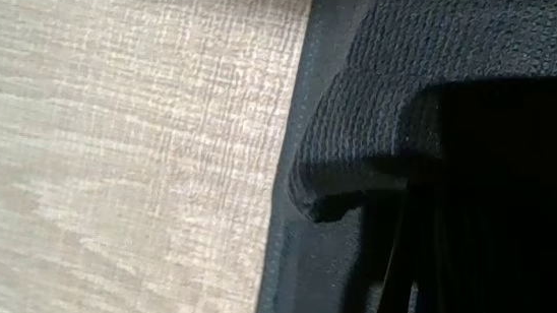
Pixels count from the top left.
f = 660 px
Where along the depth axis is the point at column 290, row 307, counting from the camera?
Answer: Around 18.1cm.
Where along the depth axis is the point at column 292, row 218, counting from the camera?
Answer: Around 17.7cm.
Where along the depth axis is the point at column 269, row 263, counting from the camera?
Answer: Around 18.4cm.
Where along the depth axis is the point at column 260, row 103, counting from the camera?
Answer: Around 18.0cm.
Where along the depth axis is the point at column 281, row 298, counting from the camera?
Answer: Around 18.2cm.
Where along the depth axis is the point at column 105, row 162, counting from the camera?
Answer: Around 19.7cm.
